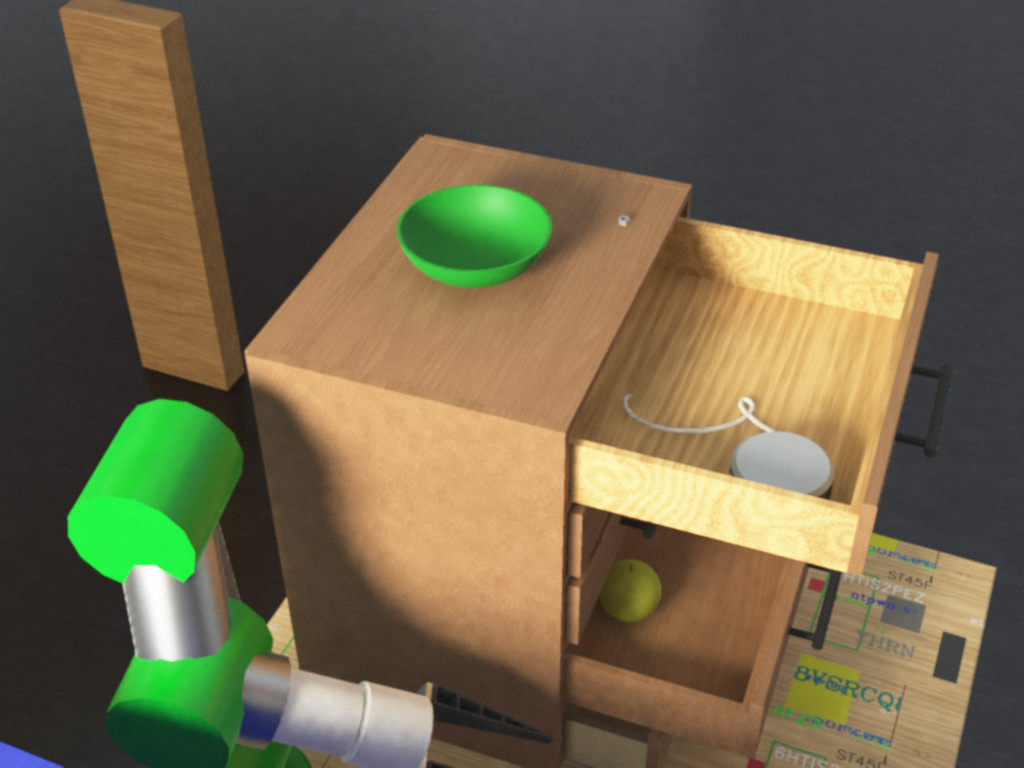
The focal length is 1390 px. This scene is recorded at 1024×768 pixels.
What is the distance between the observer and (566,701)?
53.26 inches

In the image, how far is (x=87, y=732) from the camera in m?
2.29

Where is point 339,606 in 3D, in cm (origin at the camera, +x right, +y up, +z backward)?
(-16.8, -21.7, -135.8)

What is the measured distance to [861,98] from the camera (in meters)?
3.87

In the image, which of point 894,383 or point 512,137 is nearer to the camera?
point 894,383

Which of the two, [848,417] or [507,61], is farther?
[507,61]

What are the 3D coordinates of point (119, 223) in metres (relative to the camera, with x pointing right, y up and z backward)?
(-0.775, 0.317, -2.750)

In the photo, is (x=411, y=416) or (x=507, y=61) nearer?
(x=411, y=416)

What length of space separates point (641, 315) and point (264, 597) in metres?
1.36

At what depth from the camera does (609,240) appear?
4.276 feet

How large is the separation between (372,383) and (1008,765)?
1.54 metres

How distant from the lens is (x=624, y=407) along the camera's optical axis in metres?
1.25

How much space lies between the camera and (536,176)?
138.9 cm

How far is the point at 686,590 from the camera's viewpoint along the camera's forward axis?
145.7cm

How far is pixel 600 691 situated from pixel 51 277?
7.614 ft

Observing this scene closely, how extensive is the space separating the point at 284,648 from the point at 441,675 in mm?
248

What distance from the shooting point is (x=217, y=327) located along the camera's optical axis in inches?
111.55
